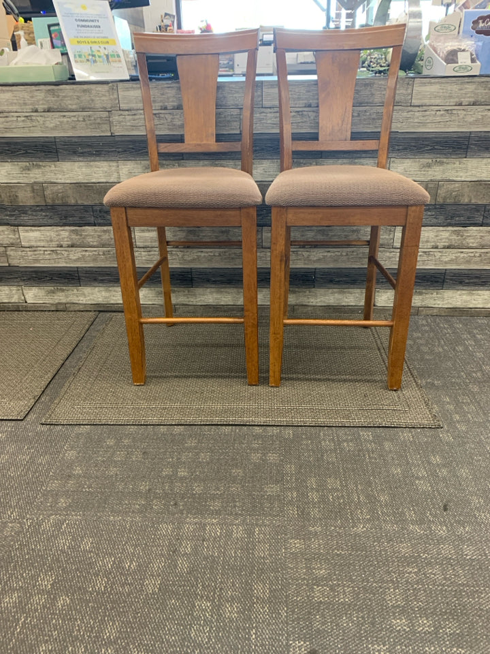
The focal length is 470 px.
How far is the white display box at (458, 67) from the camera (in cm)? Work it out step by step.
Edge pixels: (423, 60), (480, 67)
True size ~ 19.6 cm
Size in pixels = sqrt((480 - 423)**2 + (67 - 60)**2) = 57 px
Depth = focal length * true size / size in pixels = 470 * 19.6 / 57 = 161.6 cm
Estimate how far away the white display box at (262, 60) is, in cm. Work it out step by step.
Edge pixels: (233, 60), (274, 60)
True size ~ 15.8 cm
Size in pixels = 274 - 233 = 41 px
Depth = focal length * true size / size in pixels = 470 * 15.8 / 41 = 181.1 cm
